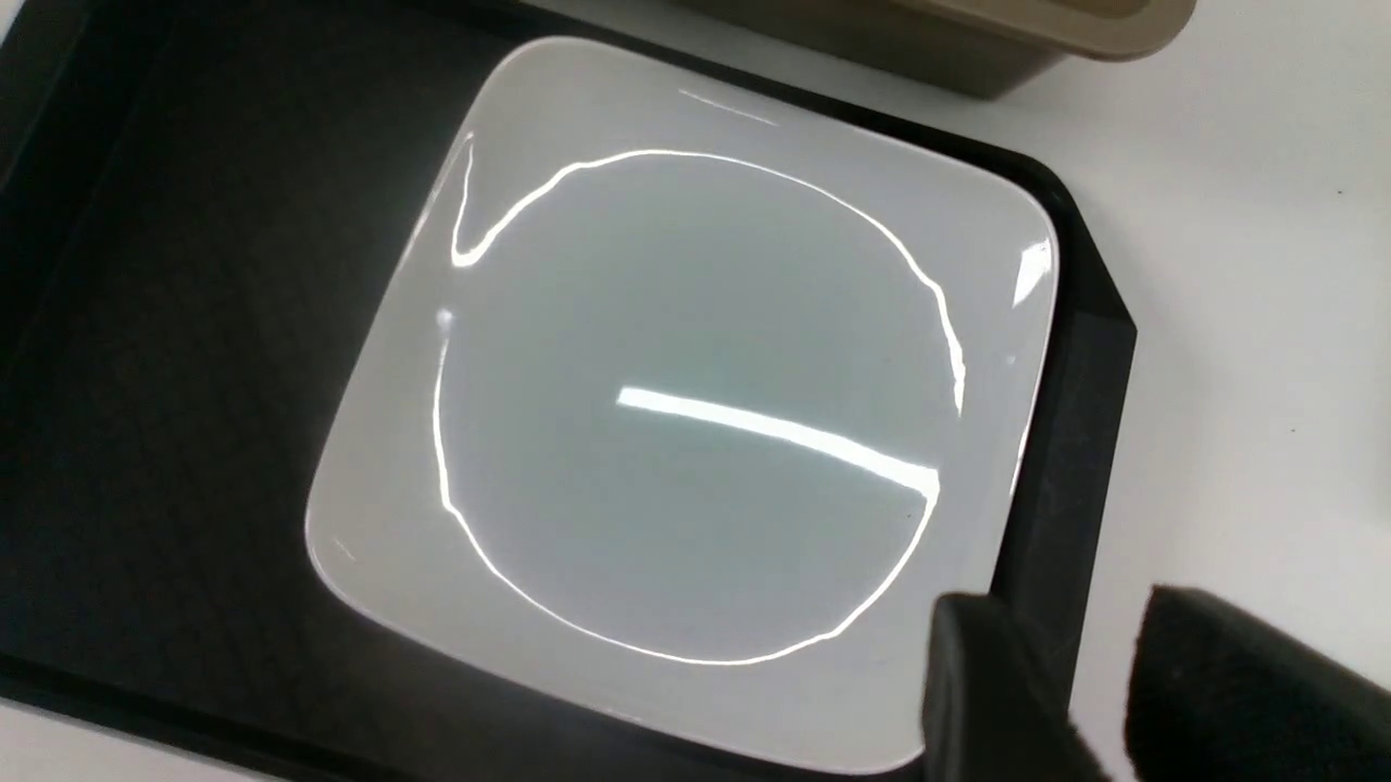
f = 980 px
Give your best guess for how wide the large white plate at x=664, y=481 is. Report lengths in inches. 9.5 inches
distance camera the black tray at x=229, y=126
Report lengths in inches. 15.2 inches
depth from camera for the large white plate at x=664, y=481
Report lengths in inches. 14.3 inches
